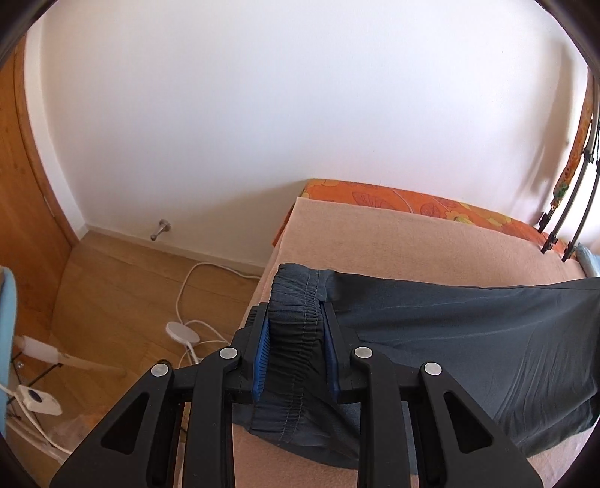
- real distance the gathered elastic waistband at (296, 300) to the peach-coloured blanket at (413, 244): 9.4 in
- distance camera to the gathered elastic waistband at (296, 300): 4.8 in
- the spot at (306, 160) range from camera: 16.8 in
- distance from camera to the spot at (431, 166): 14.1 in
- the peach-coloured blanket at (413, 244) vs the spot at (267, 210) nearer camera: the peach-coloured blanket at (413, 244)
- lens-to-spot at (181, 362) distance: 19.7 in
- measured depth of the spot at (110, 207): 27.8 in
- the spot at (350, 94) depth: 12.4 in
